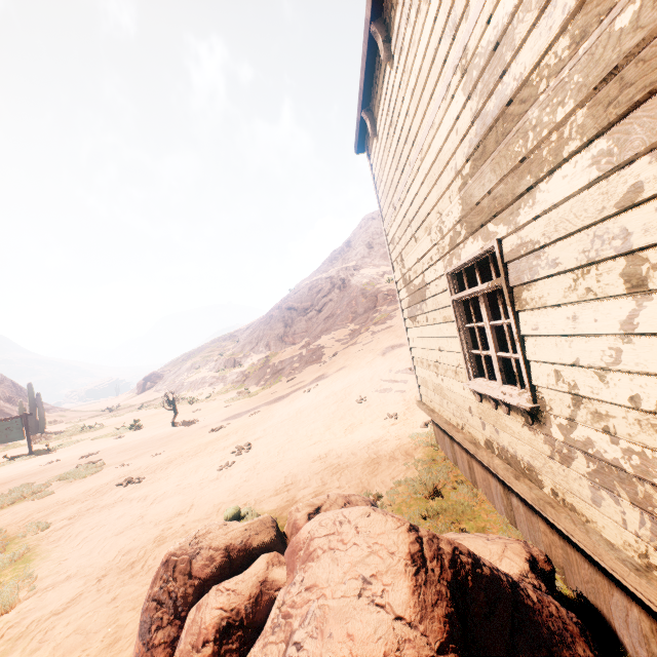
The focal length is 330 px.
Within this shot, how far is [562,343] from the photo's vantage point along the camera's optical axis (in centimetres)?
236

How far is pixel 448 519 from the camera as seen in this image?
4.34 m

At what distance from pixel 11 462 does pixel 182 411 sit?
8554 mm

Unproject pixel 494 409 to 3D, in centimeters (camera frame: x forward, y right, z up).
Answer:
(368, 186, -90)

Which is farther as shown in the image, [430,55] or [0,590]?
[0,590]

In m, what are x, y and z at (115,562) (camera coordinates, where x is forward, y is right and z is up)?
(5.30, -3.43, -3.77)

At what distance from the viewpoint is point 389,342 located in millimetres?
17438

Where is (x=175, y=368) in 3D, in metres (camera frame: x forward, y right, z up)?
(52.03, -24.31, -6.26)

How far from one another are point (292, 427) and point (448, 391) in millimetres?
6930

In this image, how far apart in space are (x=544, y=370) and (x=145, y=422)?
23224mm

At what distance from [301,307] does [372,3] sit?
32.6 metres

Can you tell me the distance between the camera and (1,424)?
55.5ft

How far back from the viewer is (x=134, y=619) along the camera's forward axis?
13.0 feet

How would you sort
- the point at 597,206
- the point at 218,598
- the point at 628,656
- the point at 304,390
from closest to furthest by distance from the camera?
the point at 597,206
the point at 218,598
the point at 628,656
the point at 304,390

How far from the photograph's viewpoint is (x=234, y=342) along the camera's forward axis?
178 feet

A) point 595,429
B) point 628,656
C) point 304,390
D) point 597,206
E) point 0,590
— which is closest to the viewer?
point 597,206

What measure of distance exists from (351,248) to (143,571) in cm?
4659

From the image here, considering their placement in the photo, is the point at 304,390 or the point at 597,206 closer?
the point at 597,206

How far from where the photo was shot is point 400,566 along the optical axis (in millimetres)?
1560

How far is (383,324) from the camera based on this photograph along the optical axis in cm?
2123

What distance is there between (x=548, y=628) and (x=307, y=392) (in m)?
13.3

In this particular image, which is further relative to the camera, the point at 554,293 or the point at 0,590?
the point at 0,590

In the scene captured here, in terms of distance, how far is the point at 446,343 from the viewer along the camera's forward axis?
4902 millimetres
